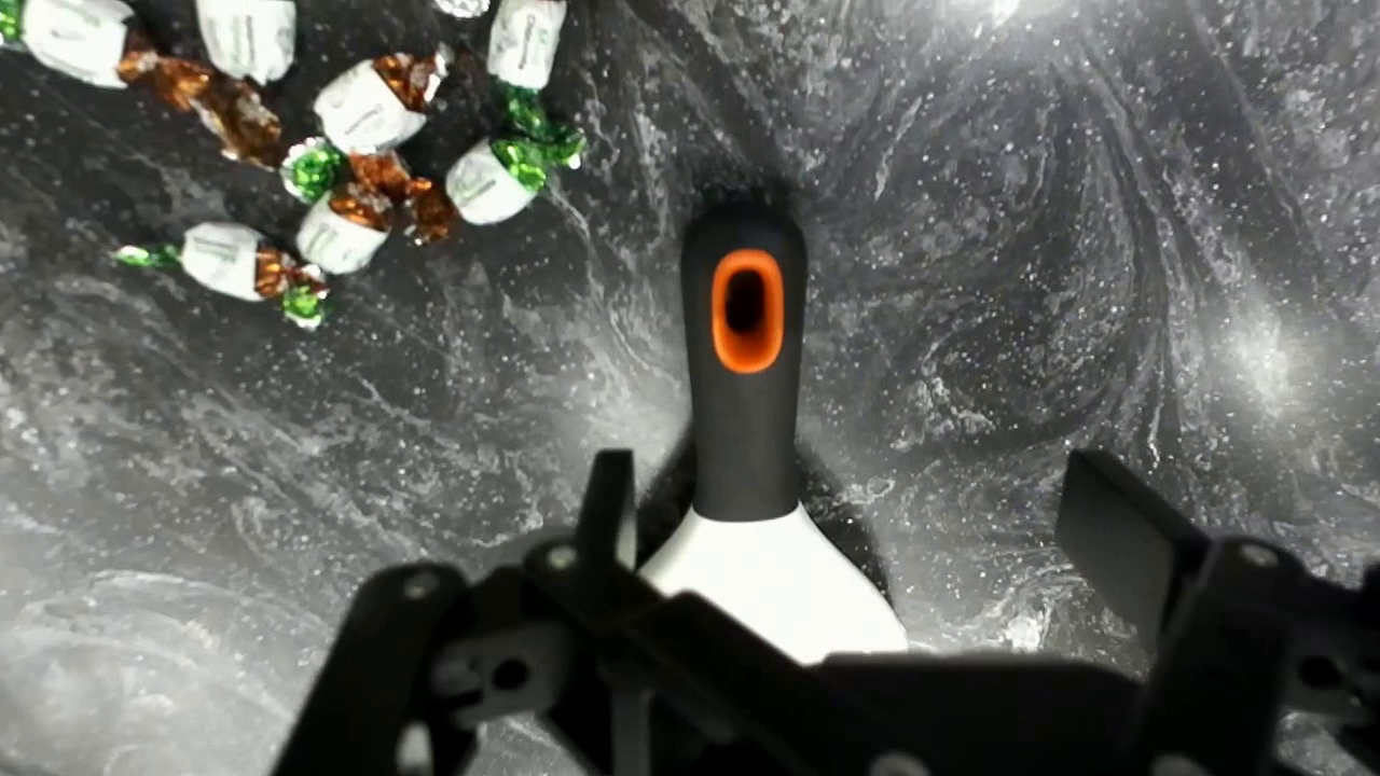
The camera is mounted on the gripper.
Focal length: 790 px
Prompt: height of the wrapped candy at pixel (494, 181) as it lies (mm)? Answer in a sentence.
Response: In this pose, the height of the wrapped candy at pixel (494, 181) is 16 mm.

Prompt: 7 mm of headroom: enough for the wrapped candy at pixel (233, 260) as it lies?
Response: no

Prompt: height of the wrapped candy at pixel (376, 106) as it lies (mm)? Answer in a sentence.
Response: The wrapped candy at pixel (376, 106) stands 16 mm high.

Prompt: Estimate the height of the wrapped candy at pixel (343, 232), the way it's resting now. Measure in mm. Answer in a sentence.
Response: In this pose, the height of the wrapped candy at pixel (343, 232) is 18 mm.

